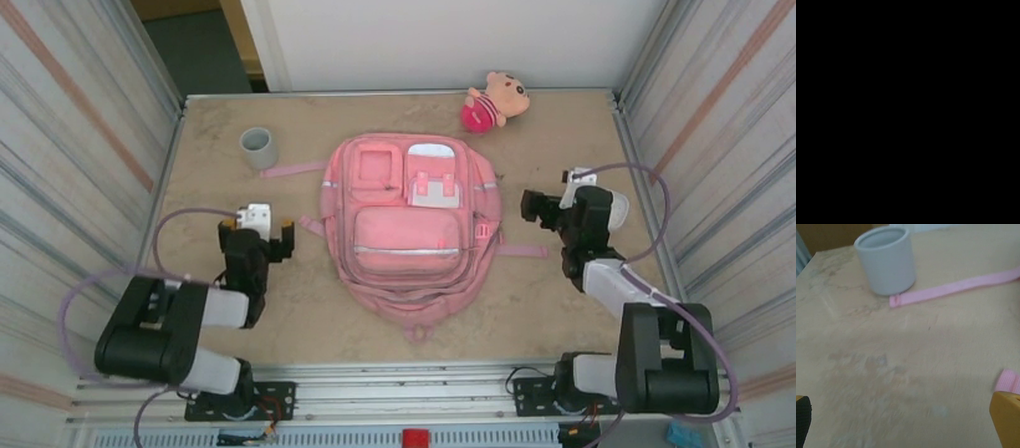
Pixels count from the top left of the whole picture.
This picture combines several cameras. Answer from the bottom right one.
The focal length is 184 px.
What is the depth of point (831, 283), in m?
0.32
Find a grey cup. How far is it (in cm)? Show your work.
Location: (886, 259)
Opposite edges: (861, 265), (913, 256)
Size in pixels = √((913 − 861)² + (265 − 256)²) = 53 px
True size ≈ 7.0 cm
Depth = focal length × true size ÷ size in pixels = 184 × 7.0 ÷ 53 = 24.3 cm
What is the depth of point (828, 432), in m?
0.15
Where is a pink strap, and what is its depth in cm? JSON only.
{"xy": [963, 286], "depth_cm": 24.7}
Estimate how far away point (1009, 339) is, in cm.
18.1
